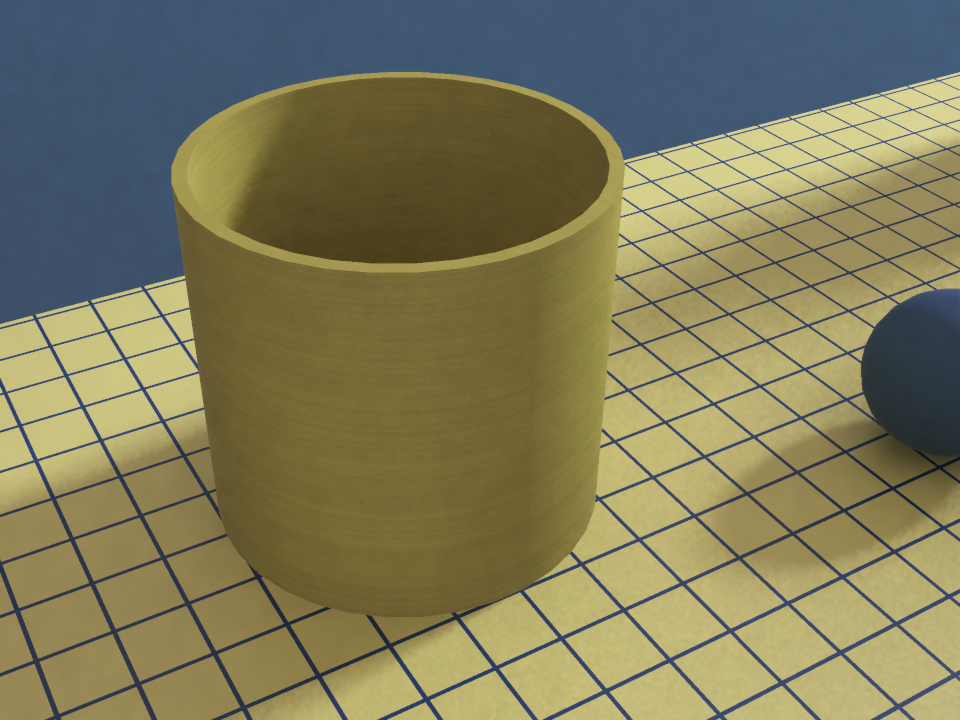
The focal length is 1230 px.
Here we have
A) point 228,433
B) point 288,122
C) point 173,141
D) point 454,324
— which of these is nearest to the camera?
point 454,324

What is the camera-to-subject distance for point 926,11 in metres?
0.99

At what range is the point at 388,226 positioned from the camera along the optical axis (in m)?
0.30

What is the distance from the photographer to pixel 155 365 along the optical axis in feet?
1.06

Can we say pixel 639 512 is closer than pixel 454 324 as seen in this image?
No

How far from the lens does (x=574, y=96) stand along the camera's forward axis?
845 millimetres

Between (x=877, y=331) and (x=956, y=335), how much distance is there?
20mm

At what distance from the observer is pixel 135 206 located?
71.8 centimetres

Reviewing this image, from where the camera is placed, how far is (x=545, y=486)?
248mm

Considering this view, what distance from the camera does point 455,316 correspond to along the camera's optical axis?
21.2 centimetres

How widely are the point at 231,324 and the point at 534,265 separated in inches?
2.24

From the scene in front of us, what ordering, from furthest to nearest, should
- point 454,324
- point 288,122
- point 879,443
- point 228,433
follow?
point 879,443 → point 288,122 → point 228,433 → point 454,324

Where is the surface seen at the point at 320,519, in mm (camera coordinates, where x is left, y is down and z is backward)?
(31, 31, -241)

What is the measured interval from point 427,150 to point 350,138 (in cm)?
1.8

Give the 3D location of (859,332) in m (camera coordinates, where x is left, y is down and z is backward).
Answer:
(-0.105, -0.008, -0.342)

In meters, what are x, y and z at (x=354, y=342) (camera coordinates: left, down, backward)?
(0.022, -0.003, -0.214)

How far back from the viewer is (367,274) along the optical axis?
20.6 centimetres

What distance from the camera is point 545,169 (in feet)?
0.90

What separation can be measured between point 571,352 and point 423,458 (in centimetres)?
3.4

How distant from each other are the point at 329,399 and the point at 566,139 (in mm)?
82

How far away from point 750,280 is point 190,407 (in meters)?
0.17
